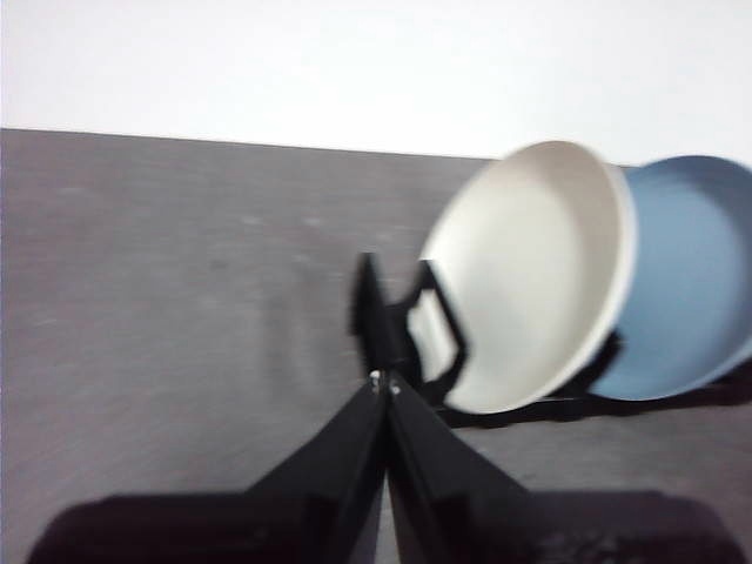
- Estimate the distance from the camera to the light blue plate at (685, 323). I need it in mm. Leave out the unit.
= 399
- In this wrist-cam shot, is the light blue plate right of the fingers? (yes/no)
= yes
